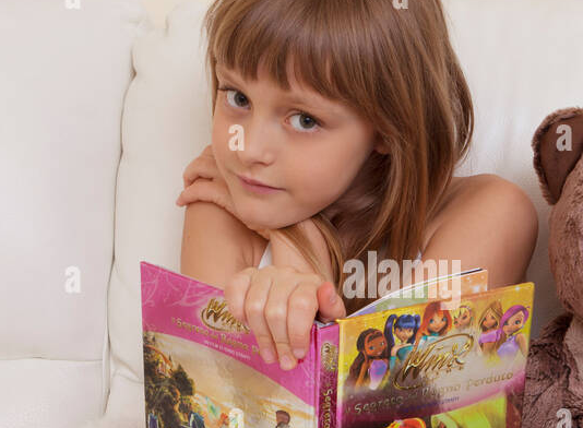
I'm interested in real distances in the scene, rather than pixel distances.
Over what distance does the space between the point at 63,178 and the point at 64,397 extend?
255 millimetres

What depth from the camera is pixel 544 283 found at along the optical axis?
1.10 meters

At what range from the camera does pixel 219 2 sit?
1.09 metres

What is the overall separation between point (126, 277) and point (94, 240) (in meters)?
0.06

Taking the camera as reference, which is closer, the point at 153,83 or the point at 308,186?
the point at 308,186

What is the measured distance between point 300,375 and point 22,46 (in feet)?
2.16

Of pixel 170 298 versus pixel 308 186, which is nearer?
pixel 170 298

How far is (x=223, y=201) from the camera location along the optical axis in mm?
1088

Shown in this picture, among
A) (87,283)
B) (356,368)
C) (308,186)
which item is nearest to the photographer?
(356,368)

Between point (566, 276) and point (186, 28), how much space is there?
597 mm

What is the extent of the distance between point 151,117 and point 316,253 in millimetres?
312

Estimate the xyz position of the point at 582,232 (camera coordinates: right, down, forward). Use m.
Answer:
(0.26, 0.02, 0.89)

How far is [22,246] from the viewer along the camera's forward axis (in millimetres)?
1203

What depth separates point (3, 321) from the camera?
1.21 meters

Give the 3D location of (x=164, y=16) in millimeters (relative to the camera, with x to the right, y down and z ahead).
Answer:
(-180, -281, 1550)

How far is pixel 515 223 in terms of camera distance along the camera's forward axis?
1021 millimetres

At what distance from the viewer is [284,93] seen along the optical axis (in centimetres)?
99

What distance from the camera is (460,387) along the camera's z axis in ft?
2.78

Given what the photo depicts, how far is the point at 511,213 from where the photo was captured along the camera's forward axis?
102 centimetres

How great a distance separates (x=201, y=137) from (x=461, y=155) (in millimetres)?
309

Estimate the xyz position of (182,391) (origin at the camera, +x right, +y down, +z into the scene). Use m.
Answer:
(-0.09, 0.15, 0.89)

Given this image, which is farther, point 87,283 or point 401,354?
point 87,283

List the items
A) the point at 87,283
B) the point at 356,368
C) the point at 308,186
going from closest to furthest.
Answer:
the point at 356,368 → the point at 308,186 → the point at 87,283
